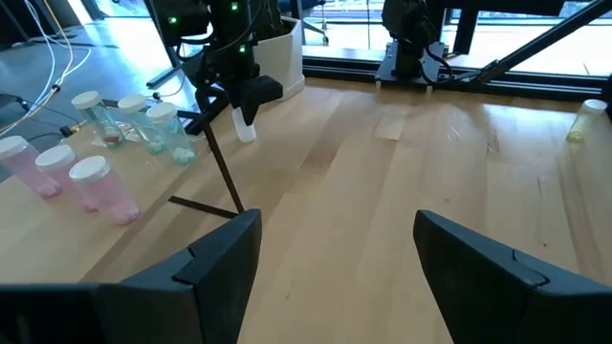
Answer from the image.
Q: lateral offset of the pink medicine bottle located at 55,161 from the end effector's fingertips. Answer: 218 mm to the left
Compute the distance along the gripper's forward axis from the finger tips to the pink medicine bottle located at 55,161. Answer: approximately 142 mm
